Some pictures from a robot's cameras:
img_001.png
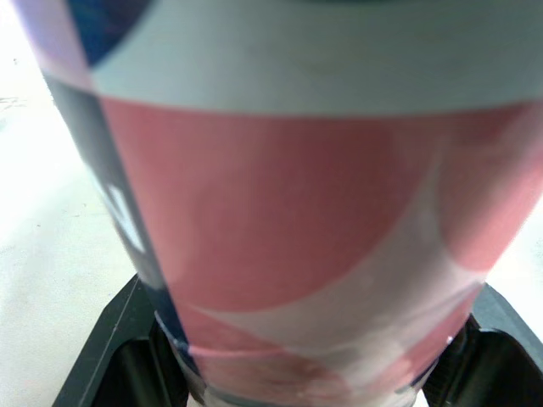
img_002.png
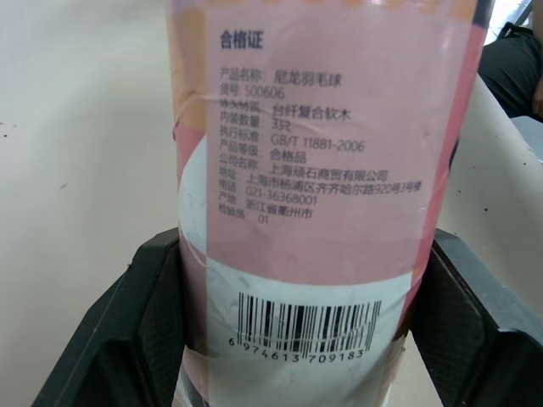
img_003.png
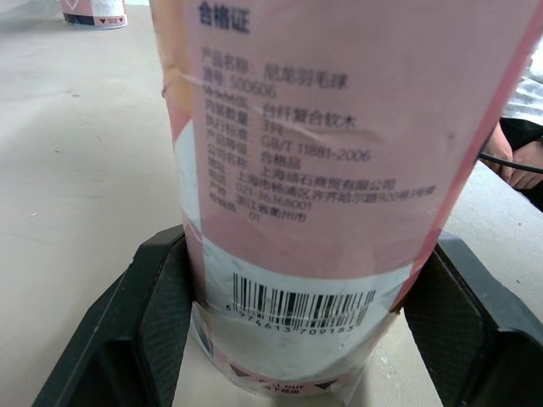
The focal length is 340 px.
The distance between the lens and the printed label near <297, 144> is 0.051 metres.
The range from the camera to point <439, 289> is 0.068 metres.
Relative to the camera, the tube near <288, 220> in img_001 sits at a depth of 0.045 metres.
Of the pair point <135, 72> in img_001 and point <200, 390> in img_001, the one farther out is point <200, 390> in img_001.
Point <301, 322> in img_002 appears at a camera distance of 0.060 metres.
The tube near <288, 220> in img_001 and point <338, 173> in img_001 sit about 0.009 metres from each other.
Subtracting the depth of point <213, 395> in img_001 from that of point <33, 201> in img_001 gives 0.083 metres.
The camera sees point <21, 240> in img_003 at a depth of 0.122 metres.
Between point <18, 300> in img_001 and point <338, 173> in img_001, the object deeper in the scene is point <18, 300> in img_001.
